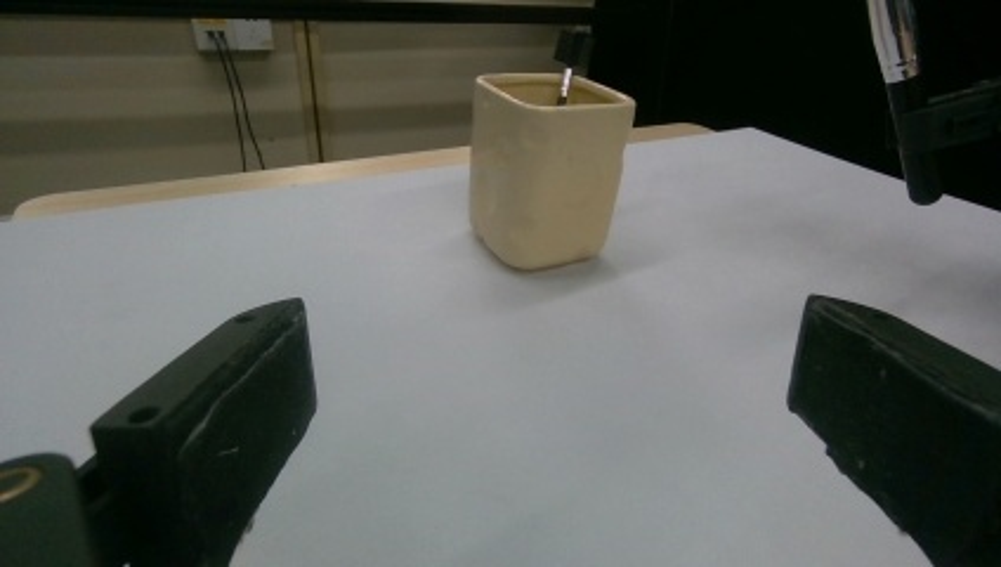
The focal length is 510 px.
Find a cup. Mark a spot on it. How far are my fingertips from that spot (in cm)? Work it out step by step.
Where the fingertips would meet: pixel (545, 317), depth ≈ 11.4 cm
Cup: pixel (546, 147), depth ≈ 28.7 cm
Ahead = object depth - fingertip depth = 28.7 - 11.4 = 17.3 cm
Right of the fingertips ≈ 1.5 cm
Down from the fingertips ≈ -8.3 cm
Total distance = sqrt(ahead^2 + right^2 + down^2) = sqrt(17.3^2 + 1.5^2 + (-8.3)^2) = 19.2 cm
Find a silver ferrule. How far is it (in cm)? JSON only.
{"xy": [898, 64], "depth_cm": 28.4}
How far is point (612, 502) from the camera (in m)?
0.20
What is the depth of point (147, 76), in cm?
117.5
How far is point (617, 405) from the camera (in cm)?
24.7
